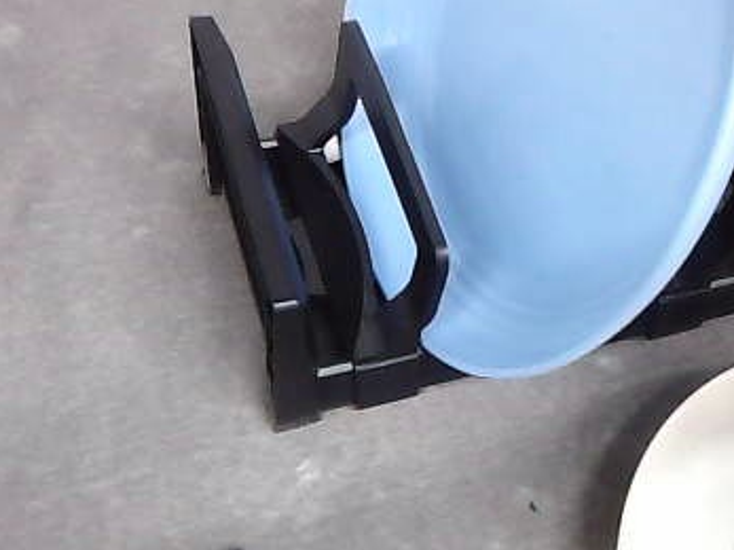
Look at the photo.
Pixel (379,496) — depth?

about 33 cm

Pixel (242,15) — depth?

about 46 cm

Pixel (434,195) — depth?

about 37 cm

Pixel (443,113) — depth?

about 37 cm

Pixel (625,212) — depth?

about 28 cm

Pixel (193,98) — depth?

about 43 cm

